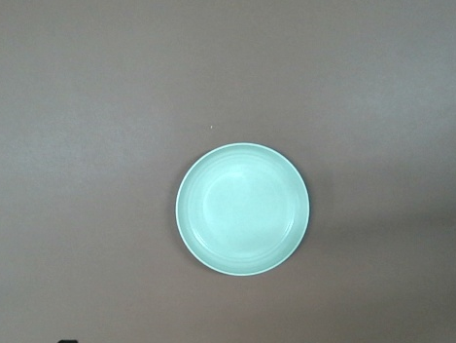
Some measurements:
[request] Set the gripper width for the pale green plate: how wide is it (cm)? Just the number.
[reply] 18.4
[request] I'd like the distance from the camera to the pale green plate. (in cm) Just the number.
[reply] 53.8
